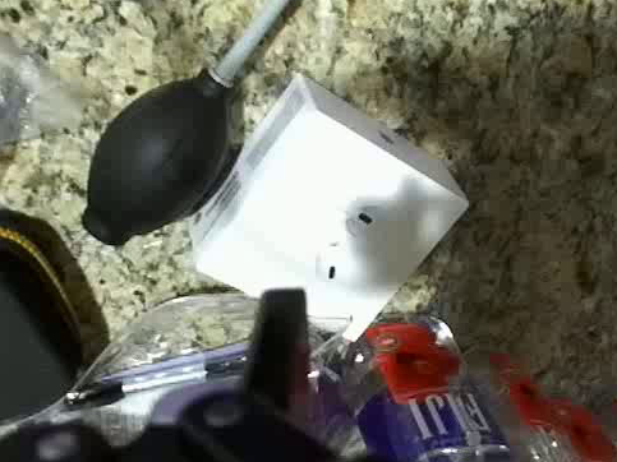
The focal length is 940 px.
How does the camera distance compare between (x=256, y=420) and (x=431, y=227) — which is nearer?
(x=256, y=420)

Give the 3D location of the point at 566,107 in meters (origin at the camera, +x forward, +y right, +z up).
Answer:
(0.509, 0.143, 0.068)

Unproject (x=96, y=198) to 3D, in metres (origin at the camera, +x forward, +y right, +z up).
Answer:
(0.440, -0.096, 0.015)

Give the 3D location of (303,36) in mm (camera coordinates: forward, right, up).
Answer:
(456, -2, 94)

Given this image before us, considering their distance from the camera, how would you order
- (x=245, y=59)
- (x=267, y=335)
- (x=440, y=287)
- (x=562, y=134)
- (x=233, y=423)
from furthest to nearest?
(x=440, y=287)
(x=562, y=134)
(x=245, y=59)
(x=267, y=335)
(x=233, y=423)

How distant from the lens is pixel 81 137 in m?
0.46

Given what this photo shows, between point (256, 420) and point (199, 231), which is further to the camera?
point (199, 231)

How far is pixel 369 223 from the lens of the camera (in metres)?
0.46

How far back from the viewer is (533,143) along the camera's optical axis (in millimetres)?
516

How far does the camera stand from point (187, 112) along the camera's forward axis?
0.42 m

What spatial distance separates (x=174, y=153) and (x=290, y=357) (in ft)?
0.99

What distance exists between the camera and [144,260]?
0.51 meters

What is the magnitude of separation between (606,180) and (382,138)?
0.16 meters

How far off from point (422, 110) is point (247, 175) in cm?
10.3

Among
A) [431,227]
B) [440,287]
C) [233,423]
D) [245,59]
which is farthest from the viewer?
[440,287]

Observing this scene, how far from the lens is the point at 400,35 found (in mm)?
466

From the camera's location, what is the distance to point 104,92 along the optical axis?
453 millimetres

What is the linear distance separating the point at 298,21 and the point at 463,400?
214mm

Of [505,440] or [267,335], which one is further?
[505,440]

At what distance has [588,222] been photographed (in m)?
0.56

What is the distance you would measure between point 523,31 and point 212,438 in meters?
0.41

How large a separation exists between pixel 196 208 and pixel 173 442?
0.39 metres

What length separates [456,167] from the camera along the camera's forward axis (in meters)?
0.52
